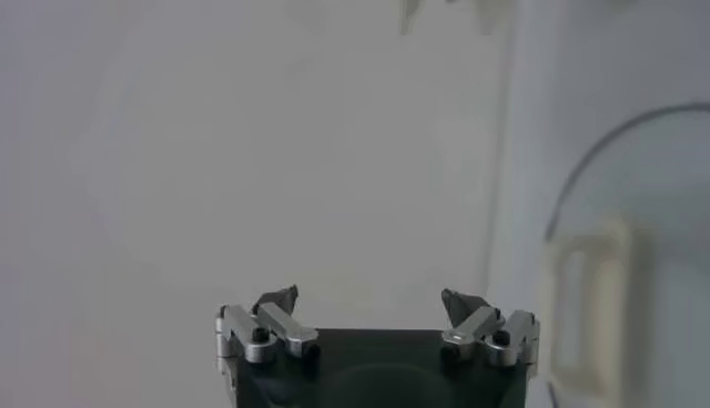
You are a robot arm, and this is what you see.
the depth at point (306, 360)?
14.6 cm

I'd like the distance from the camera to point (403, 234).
60.5 cm

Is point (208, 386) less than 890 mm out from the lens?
Yes

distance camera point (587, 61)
31.7 cm

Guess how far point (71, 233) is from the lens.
64.3 cm

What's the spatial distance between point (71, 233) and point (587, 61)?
79.7 cm

